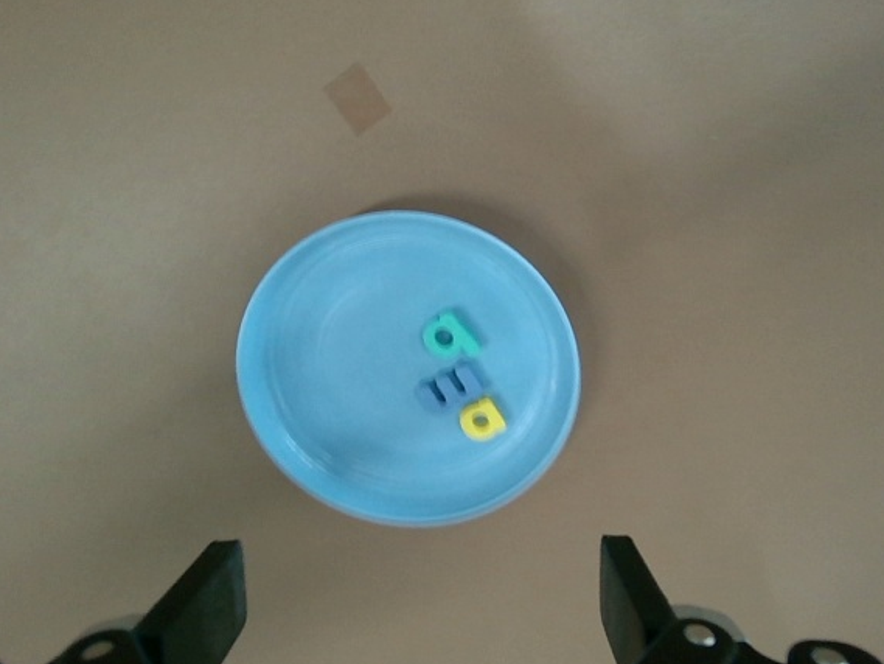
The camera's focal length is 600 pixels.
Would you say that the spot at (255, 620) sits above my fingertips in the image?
No.
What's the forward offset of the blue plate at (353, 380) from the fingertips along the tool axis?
Still 0.208 meters.
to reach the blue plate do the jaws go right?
No
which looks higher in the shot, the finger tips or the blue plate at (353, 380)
In the shot, the blue plate at (353, 380) appears higher than the finger tips.
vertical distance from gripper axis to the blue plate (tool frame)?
Offset is 0.008 meters up.
